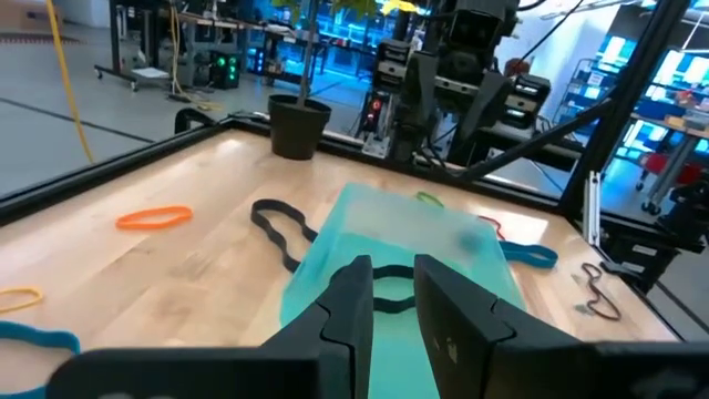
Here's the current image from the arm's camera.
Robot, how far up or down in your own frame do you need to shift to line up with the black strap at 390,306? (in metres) Down 0.158 m
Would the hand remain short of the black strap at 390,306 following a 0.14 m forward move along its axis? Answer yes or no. Yes
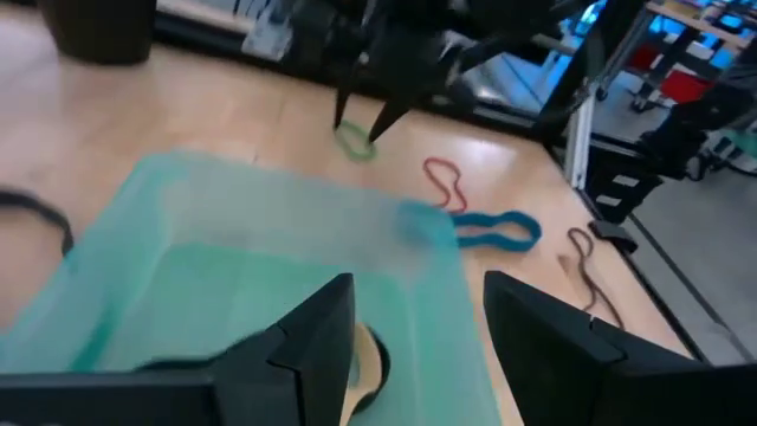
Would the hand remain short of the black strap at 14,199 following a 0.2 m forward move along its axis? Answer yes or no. No
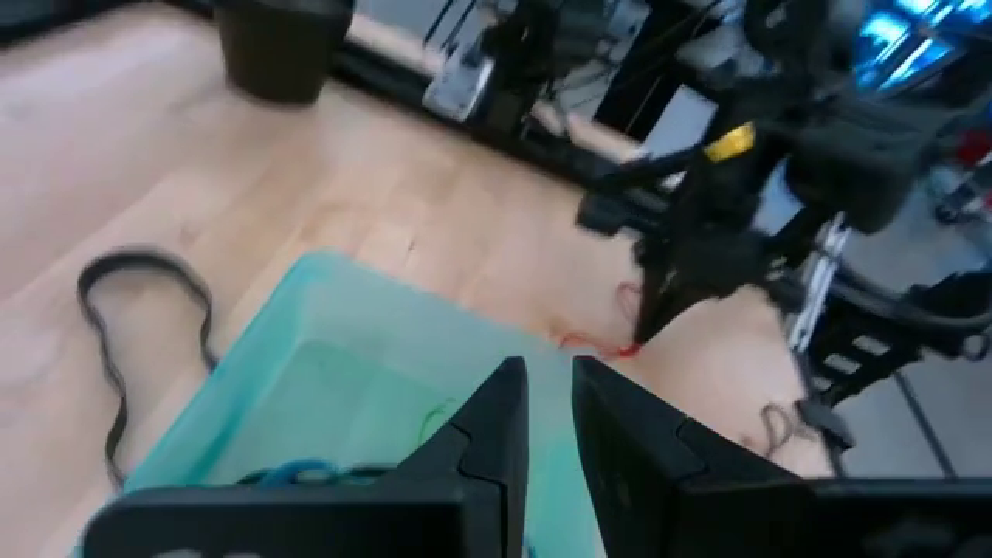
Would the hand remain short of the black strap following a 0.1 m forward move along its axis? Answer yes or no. Yes
